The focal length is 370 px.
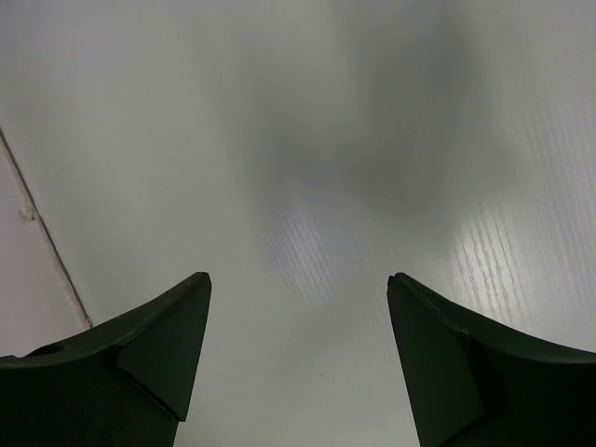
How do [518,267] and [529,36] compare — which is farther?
[518,267]

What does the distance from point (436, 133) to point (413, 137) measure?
0.012 m

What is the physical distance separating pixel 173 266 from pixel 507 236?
0.740ft

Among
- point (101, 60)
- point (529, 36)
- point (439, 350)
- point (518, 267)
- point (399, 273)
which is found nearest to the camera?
point (439, 350)

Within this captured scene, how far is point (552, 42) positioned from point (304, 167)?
140mm

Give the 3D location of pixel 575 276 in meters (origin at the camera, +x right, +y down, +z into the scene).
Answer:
(0.144, 0.026, 0.193)

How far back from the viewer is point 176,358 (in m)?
0.108

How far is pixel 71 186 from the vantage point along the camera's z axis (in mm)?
292

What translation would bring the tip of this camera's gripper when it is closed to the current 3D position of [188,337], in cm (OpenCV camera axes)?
(-3.5, 1.4, -2.9)

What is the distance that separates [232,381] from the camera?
28.6 centimetres

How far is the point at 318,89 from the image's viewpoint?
0.213m

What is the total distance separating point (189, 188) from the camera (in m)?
0.257

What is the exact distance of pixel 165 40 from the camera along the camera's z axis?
0.776 ft

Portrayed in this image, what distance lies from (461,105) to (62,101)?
0.281 m

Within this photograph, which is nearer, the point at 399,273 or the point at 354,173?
the point at 399,273

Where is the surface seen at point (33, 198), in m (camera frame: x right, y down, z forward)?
(-0.231, -0.025, 0.308)

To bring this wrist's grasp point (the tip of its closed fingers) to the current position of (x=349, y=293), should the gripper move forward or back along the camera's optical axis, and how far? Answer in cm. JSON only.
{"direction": "forward", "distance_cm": 8.8}

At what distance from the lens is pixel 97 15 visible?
24.9 cm

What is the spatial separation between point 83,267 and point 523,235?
0.328 meters

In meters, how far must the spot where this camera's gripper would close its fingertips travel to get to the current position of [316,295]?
0.099

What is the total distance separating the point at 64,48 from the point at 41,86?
38 millimetres

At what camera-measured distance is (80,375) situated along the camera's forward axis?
62mm

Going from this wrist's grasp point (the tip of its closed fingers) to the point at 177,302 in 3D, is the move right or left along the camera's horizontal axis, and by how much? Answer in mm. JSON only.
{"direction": "left", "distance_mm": 36}

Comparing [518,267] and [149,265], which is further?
[149,265]

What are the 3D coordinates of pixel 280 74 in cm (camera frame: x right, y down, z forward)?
(-1.4, -9.1, 21.8)

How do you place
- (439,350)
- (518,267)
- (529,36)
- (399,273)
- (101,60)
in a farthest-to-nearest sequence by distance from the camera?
(101,60), (518,267), (529,36), (399,273), (439,350)

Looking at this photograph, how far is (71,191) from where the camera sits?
29.3cm
